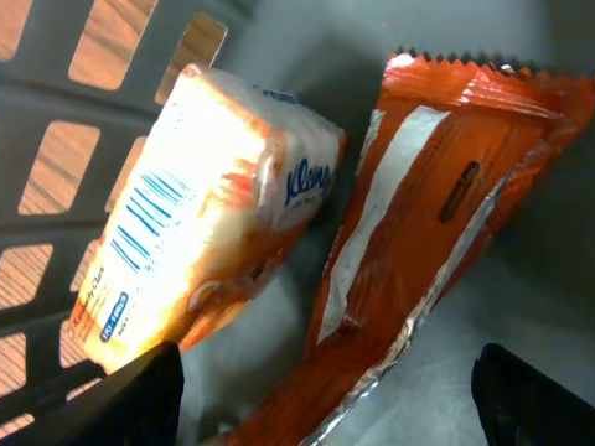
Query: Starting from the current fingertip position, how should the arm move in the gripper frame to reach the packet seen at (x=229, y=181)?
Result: 1.7 cm to the left; 4.6 cm up; 0.1 cm forward
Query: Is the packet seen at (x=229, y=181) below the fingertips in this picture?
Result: no
